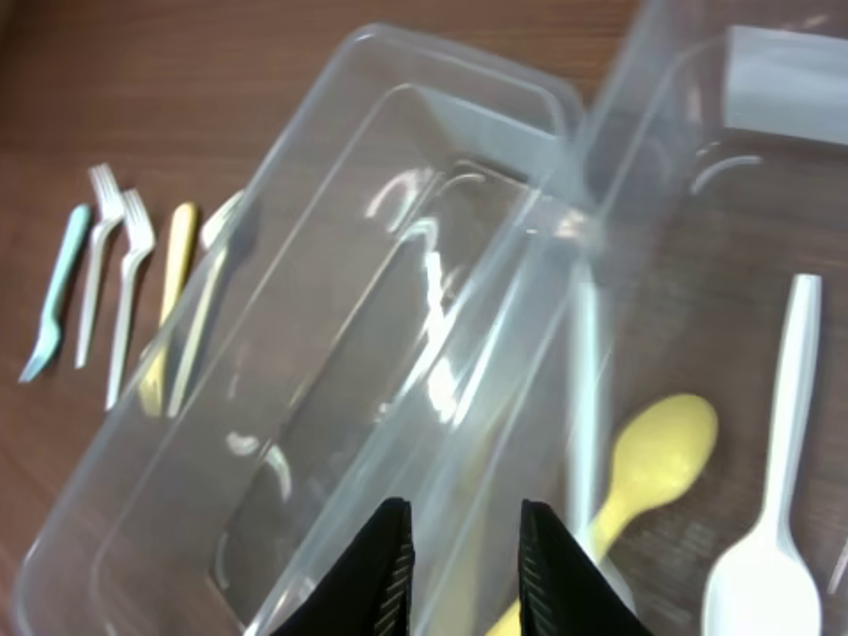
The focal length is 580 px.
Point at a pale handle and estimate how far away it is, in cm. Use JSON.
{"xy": [801, 320], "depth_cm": 23.0}
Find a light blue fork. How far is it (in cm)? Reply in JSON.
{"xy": [48, 343], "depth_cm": 46.7}
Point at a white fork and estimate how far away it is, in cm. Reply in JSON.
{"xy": [142, 235], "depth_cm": 45.5}
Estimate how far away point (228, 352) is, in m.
0.292
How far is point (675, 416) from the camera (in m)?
0.249
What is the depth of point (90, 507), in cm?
27.4
